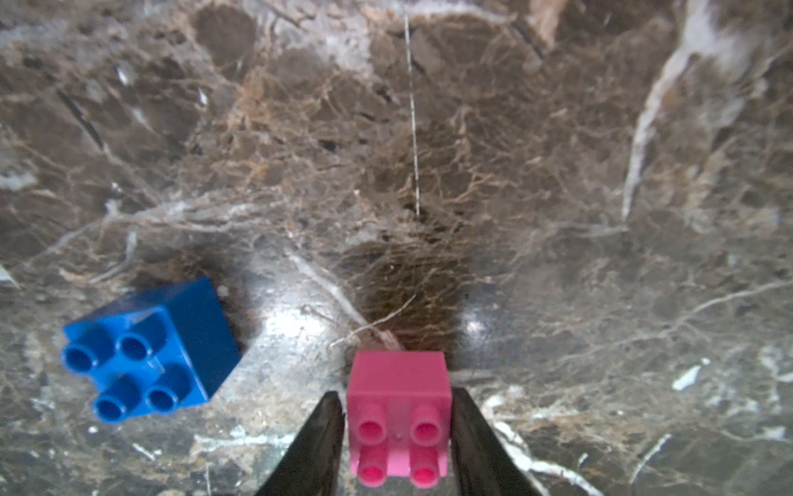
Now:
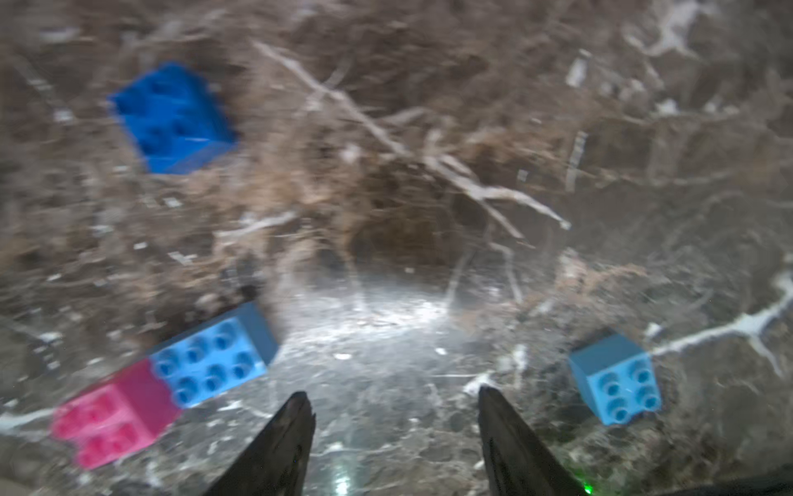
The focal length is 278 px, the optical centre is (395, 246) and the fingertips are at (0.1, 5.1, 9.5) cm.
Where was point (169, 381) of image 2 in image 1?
out of view
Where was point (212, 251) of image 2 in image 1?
[188, 453]
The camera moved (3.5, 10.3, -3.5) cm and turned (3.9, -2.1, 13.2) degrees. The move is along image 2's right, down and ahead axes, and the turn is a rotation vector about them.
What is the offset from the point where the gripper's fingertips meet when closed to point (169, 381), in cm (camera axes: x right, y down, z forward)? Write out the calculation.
In image 1: out of view, so can't triangulate
Depth: about 13.8 cm
Right of the camera: about -11.2 cm
Down from the camera: about 6.3 cm
Offset = (right, down, depth) - fingertips = (-11.2, 6.3, 13.8) - (0.1, 5.1, 9.5) = (-11.3, 1.2, 4.3) cm
Between the fingers? no
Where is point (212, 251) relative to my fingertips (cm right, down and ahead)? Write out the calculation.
In image 1: (188, 453)
Lens distortion: small
With the camera's turn undone = (188, 453) rotated by (-3.9, 2.1, -13.2) degrees = (248, 522)
Shift in y = 522 - 251 = 271 px
Pixels from centre = 522 - 246 = 276 px
Depth = (focal length * move down - pixels from centre * move ahead) / shift = (278 * 10.3 - 276 * (-3.5)) / 271 = (2863.4 - (-966)) / 271 = 3829.4 / 271 = 14.1 cm
Right of the camera = (x - centre x) * depth / focal length = (212 - 395) * 14.1 / 278 = -9.3 cm
Down from the camera = (y - centre y) * depth / focal length = (251 - 246) * 14.1 / 278 = 0.3 cm
Offset = (right, down, depth) - fingertips = (-9.3, 0.3, 14.1) - (0.1, 5.1, 9.5) = (-9.4, -4.8, 4.6) cm
Between the fingers? no
